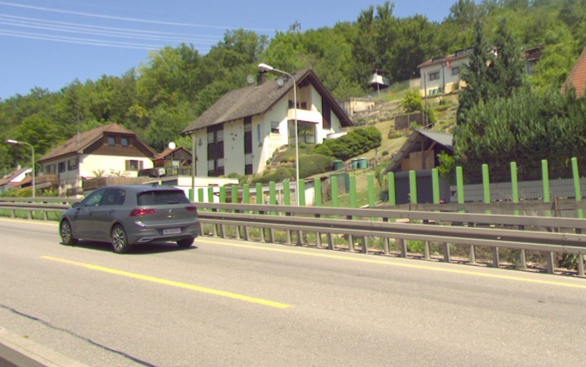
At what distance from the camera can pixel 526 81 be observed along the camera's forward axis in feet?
82.9

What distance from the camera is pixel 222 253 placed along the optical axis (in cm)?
1274

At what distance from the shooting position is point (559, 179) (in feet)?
61.6

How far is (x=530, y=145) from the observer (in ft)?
60.3

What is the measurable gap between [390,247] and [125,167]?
65349 mm

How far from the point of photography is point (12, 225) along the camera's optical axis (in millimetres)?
23158

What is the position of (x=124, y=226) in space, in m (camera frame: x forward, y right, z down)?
(12.39, -3.45, 0.86)

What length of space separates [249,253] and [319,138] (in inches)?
1824

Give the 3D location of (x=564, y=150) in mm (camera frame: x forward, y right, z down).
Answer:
(17439, 8633, -1011)

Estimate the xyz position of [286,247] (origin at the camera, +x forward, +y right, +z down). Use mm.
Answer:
(13637, -120, 1453)

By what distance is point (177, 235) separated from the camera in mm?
11290

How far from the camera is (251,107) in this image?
2245 inches

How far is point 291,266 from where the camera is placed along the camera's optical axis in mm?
10475

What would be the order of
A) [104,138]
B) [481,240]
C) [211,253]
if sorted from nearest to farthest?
[481,240], [211,253], [104,138]

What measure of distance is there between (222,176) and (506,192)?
4156 centimetres

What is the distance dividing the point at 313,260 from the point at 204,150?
168ft

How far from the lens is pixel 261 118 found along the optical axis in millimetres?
54191

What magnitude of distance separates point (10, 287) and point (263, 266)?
4.04 meters

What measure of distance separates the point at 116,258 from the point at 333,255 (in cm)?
446

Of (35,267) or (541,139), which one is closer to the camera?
(35,267)

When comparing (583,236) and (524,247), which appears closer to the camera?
(583,236)

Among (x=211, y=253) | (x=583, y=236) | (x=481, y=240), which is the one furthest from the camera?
(x=211, y=253)

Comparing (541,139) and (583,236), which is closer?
(583,236)
